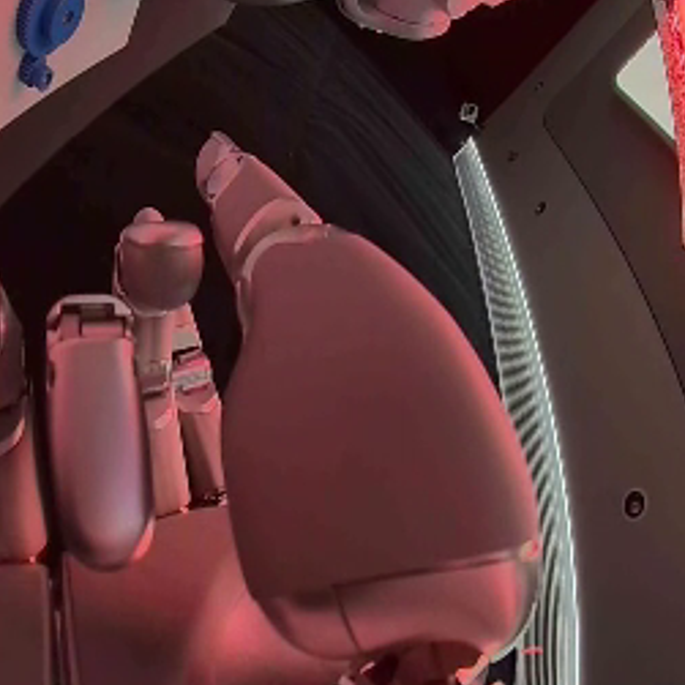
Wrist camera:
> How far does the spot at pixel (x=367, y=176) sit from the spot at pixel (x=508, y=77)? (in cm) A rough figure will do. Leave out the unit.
214
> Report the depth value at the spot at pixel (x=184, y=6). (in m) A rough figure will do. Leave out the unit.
0.38
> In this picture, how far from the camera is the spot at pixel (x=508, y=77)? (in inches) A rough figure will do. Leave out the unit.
106
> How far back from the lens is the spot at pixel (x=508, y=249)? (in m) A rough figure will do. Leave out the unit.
2.10
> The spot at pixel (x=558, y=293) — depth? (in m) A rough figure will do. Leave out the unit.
1.70
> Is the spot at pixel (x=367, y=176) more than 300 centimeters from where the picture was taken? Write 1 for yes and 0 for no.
0
